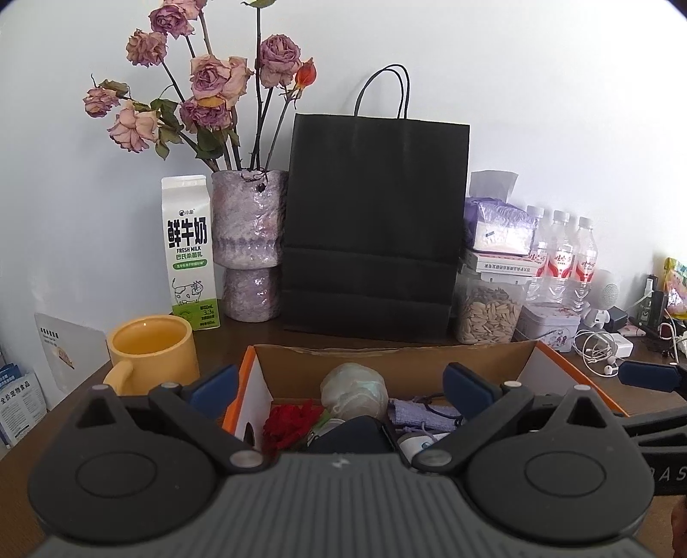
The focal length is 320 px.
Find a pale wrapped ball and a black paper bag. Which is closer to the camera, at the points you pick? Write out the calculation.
Pale wrapped ball: pixel (354, 393), depth ≈ 26.2 cm
Black paper bag: pixel (373, 222), depth ≈ 43.9 cm
Comparison: 26.2 < 43.9
Answer: pale wrapped ball
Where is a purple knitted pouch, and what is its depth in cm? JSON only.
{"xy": [419, 414], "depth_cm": 24.5}
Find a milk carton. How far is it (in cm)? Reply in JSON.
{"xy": [191, 253], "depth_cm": 42.0}
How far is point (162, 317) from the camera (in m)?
0.322
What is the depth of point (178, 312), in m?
0.433
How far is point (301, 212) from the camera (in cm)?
44.6
